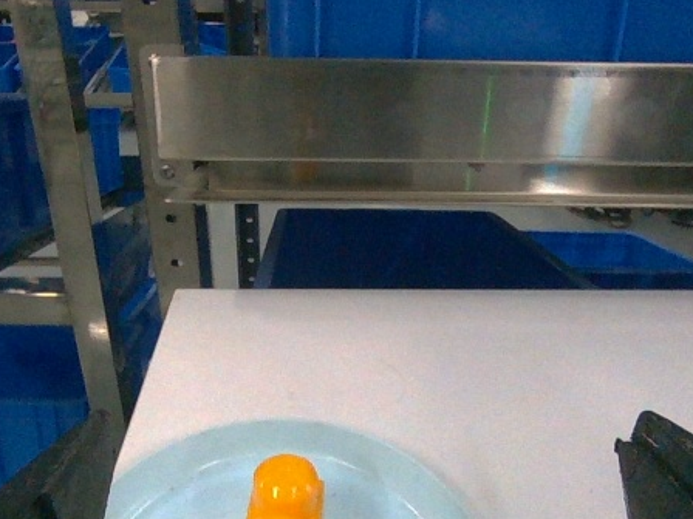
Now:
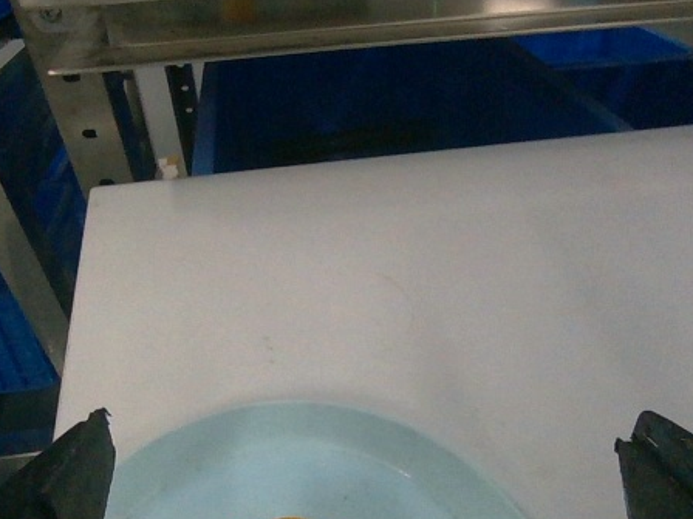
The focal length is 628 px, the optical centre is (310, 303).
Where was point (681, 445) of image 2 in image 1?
on the gripper
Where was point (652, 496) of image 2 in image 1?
on the gripper
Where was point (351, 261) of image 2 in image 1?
[364, 353]
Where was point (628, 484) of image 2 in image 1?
on the gripper
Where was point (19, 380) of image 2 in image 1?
hidden
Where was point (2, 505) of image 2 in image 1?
on the gripper
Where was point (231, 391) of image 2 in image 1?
[259, 423]
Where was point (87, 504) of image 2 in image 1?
on the gripper
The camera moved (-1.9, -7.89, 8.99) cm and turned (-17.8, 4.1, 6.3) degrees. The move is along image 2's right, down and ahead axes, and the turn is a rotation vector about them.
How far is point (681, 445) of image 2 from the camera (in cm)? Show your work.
Same point in image 1: it moves with the camera, so can't triangulate
Depth ≈ 8.7 cm
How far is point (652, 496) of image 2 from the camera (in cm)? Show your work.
Same point in image 1: it moves with the camera, so can't triangulate
Depth ≈ 9.4 cm
